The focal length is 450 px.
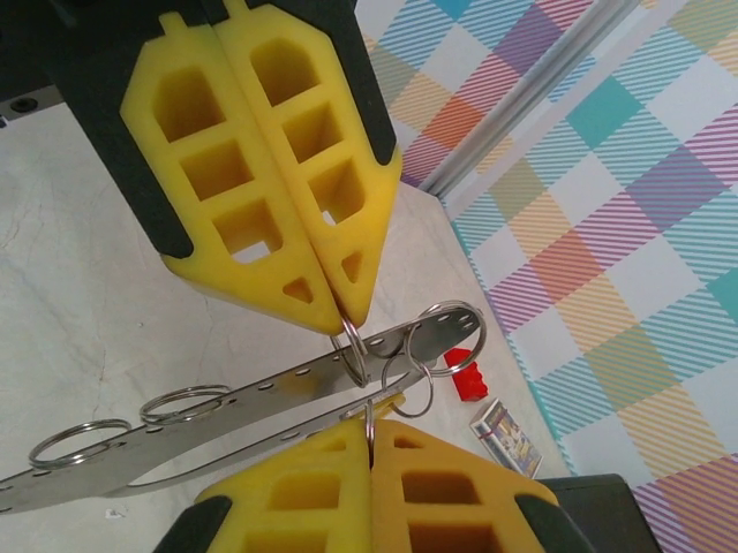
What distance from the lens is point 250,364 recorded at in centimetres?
39.5

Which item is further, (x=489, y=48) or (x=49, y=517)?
(x=489, y=48)

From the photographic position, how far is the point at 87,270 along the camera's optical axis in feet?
1.165

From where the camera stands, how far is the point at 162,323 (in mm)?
367

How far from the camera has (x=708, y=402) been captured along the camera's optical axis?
1.725ft

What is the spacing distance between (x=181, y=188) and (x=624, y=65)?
0.809 m

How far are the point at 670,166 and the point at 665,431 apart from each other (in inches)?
13.73

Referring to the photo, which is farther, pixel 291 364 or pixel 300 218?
pixel 291 364

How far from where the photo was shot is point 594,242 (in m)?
0.670

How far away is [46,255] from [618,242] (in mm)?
677

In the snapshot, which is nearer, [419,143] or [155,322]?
[155,322]

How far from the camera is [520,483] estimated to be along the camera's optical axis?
6.6 cm

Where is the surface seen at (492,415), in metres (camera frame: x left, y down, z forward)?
(-0.152, 0.162, 0.532)

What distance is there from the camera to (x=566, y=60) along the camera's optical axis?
746mm

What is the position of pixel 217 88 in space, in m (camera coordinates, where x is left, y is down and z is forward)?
(0.025, -0.033, 0.077)

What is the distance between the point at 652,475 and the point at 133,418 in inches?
23.15

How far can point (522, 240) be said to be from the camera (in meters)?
0.765

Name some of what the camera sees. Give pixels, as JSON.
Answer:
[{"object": "keyring", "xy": [354, 360]}]
